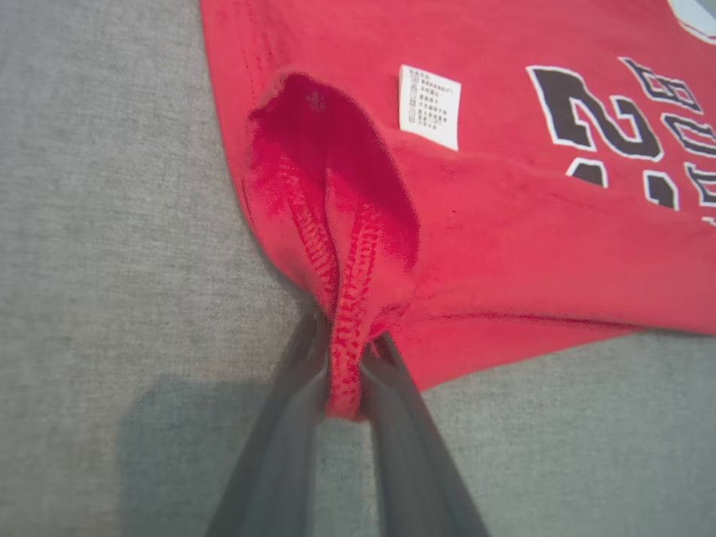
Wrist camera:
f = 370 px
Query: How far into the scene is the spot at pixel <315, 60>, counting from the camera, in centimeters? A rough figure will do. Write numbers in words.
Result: Thirteen centimetres
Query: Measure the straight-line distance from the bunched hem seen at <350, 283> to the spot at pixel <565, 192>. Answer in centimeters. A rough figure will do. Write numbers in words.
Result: Eleven centimetres
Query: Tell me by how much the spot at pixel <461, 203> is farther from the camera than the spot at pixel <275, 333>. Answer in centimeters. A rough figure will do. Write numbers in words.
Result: Three centimetres
